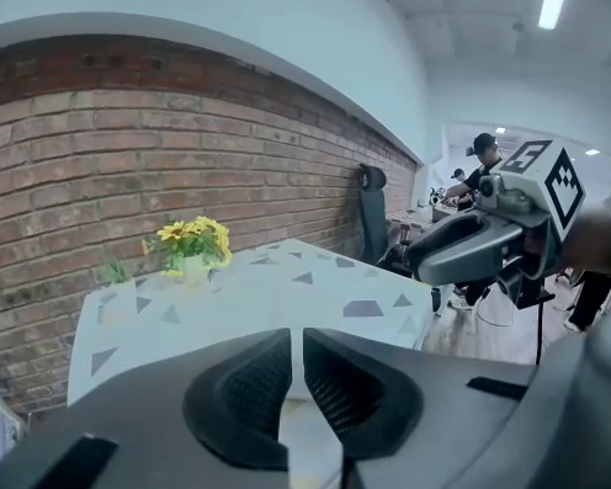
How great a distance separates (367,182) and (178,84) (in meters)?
1.030

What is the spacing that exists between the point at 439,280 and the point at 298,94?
88.9cm

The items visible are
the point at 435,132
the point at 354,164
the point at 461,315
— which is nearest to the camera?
the point at 354,164

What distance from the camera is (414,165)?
91.99 inches

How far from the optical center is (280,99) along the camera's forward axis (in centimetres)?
62.4

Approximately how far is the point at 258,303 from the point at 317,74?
0.812 m

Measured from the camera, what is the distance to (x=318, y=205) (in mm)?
961

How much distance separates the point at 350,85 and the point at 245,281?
97.0cm

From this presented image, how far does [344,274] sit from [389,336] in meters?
0.260

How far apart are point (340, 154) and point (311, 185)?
1.042 ft

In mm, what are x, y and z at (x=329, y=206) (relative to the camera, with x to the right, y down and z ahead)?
(138, -219, 1040)

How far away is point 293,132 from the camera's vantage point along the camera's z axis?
72.2 centimetres

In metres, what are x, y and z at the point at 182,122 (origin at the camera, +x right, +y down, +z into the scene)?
(-0.356, -0.355, 0.417)

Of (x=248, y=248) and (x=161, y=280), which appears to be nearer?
(x=161, y=280)

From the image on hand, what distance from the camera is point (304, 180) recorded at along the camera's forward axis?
0.846m

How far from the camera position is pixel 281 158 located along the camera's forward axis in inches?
28.13

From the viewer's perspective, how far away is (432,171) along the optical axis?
2350 mm

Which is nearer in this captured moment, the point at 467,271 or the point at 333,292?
the point at 467,271

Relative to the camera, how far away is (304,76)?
21.69 inches

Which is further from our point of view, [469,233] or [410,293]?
[410,293]

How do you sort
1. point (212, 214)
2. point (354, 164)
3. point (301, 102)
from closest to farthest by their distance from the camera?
point (212, 214), point (301, 102), point (354, 164)

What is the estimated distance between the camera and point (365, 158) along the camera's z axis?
1.224m

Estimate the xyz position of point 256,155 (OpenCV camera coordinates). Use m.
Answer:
(-0.179, -0.329, 0.630)
